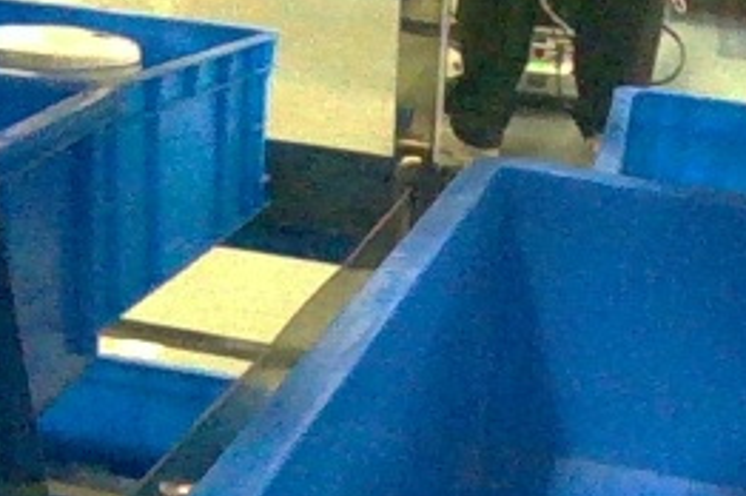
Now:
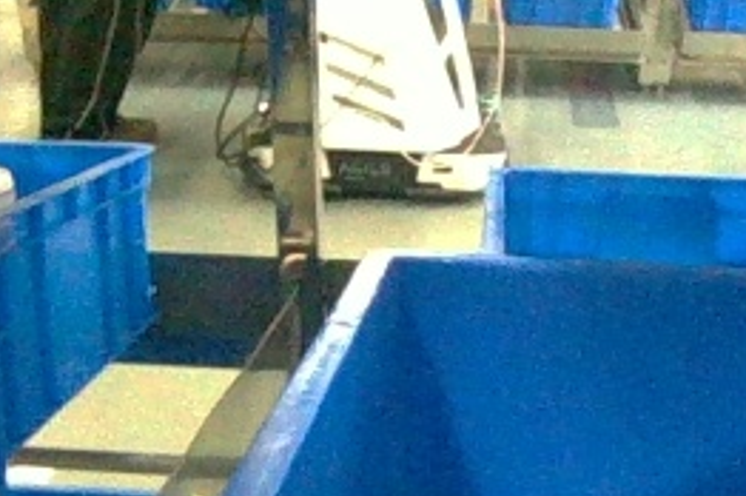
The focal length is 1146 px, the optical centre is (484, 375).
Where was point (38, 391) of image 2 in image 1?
[140, 265]
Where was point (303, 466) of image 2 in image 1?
[369, 366]
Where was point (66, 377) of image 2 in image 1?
[170, 254]
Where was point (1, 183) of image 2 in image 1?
[128, 55]
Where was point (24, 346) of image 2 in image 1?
[130, 217]
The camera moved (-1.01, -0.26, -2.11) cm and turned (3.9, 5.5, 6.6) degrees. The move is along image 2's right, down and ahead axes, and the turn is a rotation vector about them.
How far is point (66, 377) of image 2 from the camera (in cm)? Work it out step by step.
Match in image 1: (170, 254)
Lens distortion: small
Corrected for the turn = (170, 254) rotated by (-3.9, -5.5, -6.6) degrees = (42, 374)
Parallax in x = 42 - 66 = -24 px
Pixels from centre = 42 - 484 = -442 px
Depth = (focal length × move right - pixels from centre × move ahead) / parallax = (1146 × (-1.01) - (-442) × (-2.11)) / (-24) = (-1157.46 - 932.62) / (-24) = -2090.08 / (-24) = 87.1 cm
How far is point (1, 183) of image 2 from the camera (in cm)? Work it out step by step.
Match in image 1: (128, 55)
Lens distortion: small
Corrected for the turn = (128, 55) rotated by (-3.9, -5.5, -6.6) degrees = (-21, 177)
Parallax in x = -21 - 1 = -22 px
Pixels from centre = -21 - 484 = -505 px
Depth = (focal length × move right - pixels from centre × move ahead) / parallax = (1146 × (-1.01) - (-505) × (-2.11)) / (-22) = (-1157.46 - 1065.55) / (-22) = -2223.01 / (-22) = 101.0 cm
